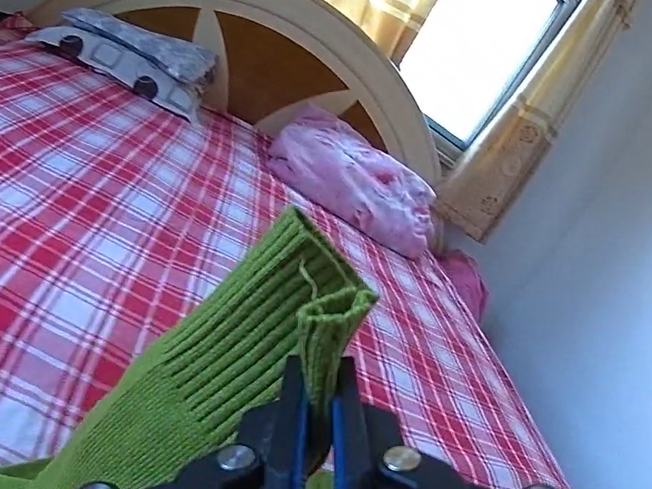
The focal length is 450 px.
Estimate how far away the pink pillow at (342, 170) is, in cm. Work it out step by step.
True span ≈ 55.1 cm
Endpoints: (283, 129), (431, 234)
Span in the image = √((431 − 283)² + (234 − 129)²) = 181 px
Distance from the camera = focal length × true span ÷ span in the image = 450 × 55.1 ÷ 181 = 137.0 cm
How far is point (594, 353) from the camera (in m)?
1.499
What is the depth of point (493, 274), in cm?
202.3
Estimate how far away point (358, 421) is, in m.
0.092
